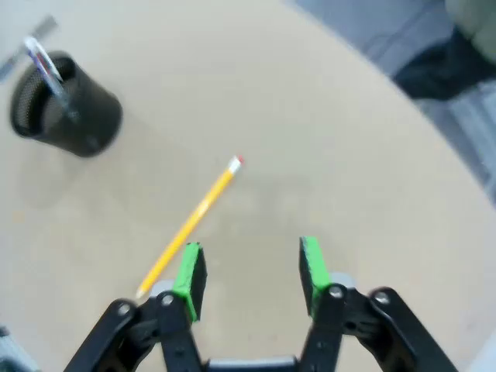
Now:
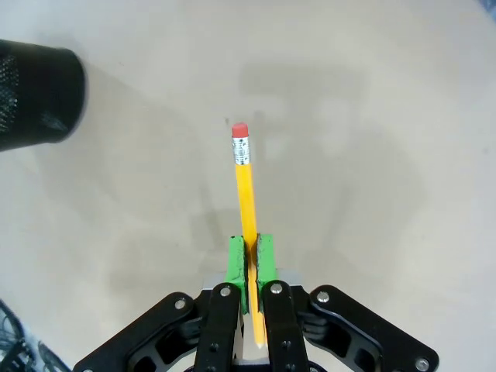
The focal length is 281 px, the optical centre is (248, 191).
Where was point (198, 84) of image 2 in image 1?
[200, 133]
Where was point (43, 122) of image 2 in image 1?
[90, 135]
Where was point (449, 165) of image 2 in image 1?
[368, 198]
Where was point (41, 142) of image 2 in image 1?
[80, 151]
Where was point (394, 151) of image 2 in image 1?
[326, 187]
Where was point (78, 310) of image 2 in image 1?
[66, 304]
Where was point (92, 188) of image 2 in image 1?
[109, 196]
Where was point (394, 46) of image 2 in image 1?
[328, 118]
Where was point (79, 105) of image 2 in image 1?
[113, 133]
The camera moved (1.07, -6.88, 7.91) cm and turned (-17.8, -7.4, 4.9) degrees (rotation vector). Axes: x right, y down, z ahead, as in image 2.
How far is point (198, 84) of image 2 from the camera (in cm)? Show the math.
In image 1: (200, 133)
Lens distortion: too large to triangulate
Depth ≈ 17.4 cm
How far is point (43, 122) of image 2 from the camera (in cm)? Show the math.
In image 1: (90, 135)
Lens distortion: too large to triangulate
Depth ≈ 15.1 cm
